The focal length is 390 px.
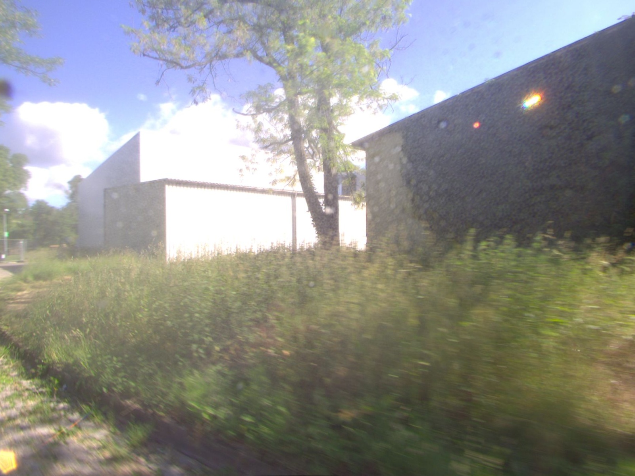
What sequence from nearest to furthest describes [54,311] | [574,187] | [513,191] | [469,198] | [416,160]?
[54,311]
[574,187]
[513,191]
[469,198]
[416,160]

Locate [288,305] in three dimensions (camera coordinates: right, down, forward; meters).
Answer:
(-0.34, 0.75, 4.48)

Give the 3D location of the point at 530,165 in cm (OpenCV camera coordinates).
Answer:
(483, -158, 915)

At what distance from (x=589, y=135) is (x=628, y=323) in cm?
616

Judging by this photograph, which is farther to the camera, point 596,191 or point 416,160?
point 416,160

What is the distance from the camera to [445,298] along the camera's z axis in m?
3.13

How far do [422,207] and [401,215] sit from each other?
828 millimetres

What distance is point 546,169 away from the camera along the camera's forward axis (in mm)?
8881

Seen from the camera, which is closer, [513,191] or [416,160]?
[513,191]

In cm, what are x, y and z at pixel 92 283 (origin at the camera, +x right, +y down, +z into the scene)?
(-382, 74, 642)

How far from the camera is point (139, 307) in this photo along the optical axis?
16.1 ft

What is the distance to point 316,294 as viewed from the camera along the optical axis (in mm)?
4462

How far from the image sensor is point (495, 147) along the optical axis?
9415 millimetres

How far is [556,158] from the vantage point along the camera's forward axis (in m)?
8.46

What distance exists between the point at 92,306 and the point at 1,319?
381 cm

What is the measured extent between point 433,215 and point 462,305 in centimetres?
746

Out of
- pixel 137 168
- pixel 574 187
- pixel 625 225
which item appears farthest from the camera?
pixel 137 168

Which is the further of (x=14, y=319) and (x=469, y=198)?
(x=469, y=198)

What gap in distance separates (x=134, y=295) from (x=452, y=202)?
27.5 feet

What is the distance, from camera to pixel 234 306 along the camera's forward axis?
194 inches

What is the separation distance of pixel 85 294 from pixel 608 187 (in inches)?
382

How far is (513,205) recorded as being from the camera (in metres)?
9.16

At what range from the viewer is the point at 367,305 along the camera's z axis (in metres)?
4.18
